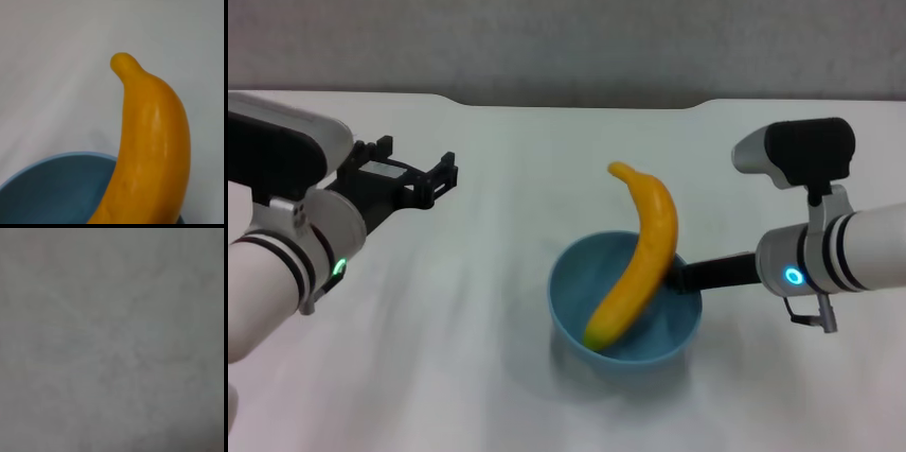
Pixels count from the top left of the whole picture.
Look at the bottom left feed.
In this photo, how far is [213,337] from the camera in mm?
525

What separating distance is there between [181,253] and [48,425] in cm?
19.7

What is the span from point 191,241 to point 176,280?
37 mm

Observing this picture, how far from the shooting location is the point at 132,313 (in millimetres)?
498

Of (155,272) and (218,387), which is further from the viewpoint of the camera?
(218,387)

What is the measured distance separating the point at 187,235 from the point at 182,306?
65 mm

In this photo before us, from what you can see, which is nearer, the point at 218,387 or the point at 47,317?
the point at 47,317

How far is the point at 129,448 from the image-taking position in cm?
54.9

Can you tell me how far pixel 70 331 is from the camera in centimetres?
49.1

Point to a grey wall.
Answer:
(134, 270)

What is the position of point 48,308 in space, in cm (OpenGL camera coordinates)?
(-5.5, 2.7, -47.8)

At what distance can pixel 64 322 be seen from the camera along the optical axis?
486 millimetres

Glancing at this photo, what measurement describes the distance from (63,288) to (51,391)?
3.78 inches

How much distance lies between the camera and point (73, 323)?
0.49 meters

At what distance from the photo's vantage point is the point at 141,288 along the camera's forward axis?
19.33 inches

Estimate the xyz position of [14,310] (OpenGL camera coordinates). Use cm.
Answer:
(-8.1, 2.5, -47.3)

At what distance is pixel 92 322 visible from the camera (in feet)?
1.61
